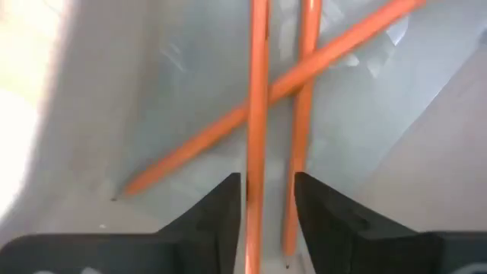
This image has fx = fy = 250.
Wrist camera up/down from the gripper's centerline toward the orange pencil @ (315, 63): up
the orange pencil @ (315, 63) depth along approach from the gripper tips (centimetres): 0.5
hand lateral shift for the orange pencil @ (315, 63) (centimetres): 1.7 to the right
